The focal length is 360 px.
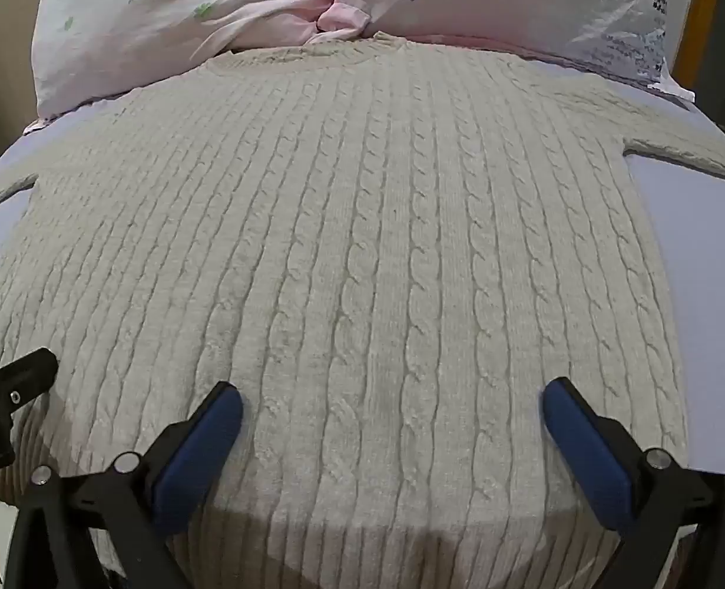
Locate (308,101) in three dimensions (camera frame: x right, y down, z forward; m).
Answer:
(-0.041, -0.138, 0.231)

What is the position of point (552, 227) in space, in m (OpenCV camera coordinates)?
(0.083, -0.029, 0.141)

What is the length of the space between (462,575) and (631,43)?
1.599 ft

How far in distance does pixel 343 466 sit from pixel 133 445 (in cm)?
7.4

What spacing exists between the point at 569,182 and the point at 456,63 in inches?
7.16

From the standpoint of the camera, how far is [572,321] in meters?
0.113

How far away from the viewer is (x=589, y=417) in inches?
2.98

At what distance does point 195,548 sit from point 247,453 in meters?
0.039

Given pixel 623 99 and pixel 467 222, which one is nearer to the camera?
pixel 467 222

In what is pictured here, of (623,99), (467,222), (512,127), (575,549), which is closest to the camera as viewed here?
(575,549)

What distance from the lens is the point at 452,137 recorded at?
18.5cm

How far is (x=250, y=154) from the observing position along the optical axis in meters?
0.191

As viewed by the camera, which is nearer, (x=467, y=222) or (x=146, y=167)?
(x=467, y=222)

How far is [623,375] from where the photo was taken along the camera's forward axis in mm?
99

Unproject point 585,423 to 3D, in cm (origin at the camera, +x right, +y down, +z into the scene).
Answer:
(5.6, 3.4, 7.5)

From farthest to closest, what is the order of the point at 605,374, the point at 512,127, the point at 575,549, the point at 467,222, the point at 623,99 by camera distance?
1. the point at 623,99
2. the point at 512,127
3. the point at 467,222
4. the point at 605,374
5. the point at 575,549

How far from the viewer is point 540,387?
10.1cm

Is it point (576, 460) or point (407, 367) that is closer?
point (576, 460)

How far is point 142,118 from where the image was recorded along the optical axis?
10.24 inches

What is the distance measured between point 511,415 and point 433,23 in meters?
0.384

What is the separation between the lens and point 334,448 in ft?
0.320

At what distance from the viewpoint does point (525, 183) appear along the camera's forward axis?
0.521 ft

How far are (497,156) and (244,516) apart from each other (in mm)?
195
